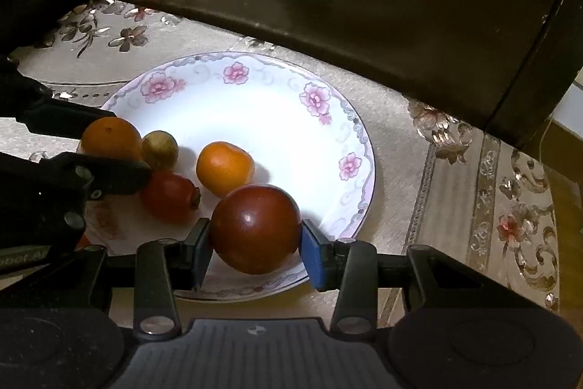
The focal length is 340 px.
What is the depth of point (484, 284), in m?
0.060
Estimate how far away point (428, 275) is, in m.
0.070
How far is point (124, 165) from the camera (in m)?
0.139
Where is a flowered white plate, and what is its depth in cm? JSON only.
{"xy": [305, 137], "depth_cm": 22.7}
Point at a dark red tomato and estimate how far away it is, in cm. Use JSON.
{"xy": [169, 197], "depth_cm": 17.5}
